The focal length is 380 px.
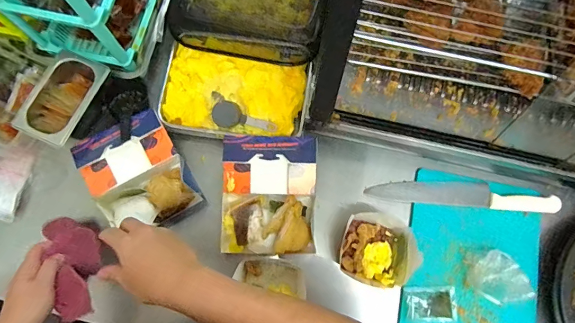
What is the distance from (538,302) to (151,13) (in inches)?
37.26

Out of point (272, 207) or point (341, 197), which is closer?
point (272, 207)

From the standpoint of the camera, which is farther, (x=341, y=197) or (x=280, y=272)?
(x=341, y=197)

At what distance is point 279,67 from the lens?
0.78 metres

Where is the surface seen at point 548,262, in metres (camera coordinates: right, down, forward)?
(0.498, 0.193, 0.720)

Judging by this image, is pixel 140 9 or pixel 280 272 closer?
pixel 280 272

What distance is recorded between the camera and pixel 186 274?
46.1 centimetres

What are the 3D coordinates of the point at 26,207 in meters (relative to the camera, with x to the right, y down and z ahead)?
(-0.532, 0.093, 0.768)

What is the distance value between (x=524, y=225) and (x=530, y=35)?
0.36 metres

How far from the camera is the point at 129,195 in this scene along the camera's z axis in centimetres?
72.4

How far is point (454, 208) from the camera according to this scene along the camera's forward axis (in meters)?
0.74

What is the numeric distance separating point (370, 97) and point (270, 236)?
312mm

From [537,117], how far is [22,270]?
879 mm

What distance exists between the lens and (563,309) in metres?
0.67

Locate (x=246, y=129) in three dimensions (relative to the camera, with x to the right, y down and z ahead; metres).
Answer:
(-0.084, -0.064, 0.772)

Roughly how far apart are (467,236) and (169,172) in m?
0.59

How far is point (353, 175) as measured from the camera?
32.13 inches

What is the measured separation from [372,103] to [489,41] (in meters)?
0.22

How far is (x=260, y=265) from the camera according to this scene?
2.280ft

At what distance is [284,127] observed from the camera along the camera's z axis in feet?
2.52

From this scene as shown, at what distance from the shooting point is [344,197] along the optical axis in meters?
0.82
